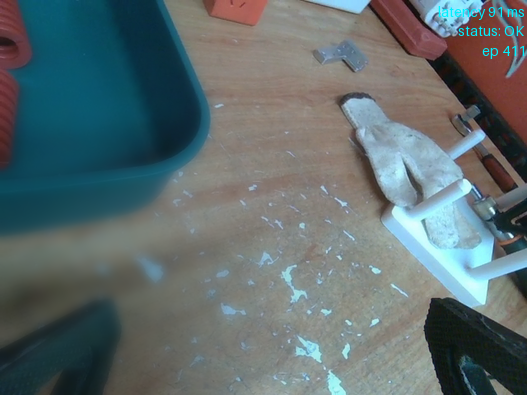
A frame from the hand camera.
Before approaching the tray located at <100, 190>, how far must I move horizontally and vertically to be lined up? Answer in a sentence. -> Shift it 73 mm left and 17 mm up.
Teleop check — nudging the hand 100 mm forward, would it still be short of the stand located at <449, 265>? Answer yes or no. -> Yes.
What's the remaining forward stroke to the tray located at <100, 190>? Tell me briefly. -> Approximately 52 mm.
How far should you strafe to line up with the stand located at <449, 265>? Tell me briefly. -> For the stand located at <449, 265>: 164 mm right.
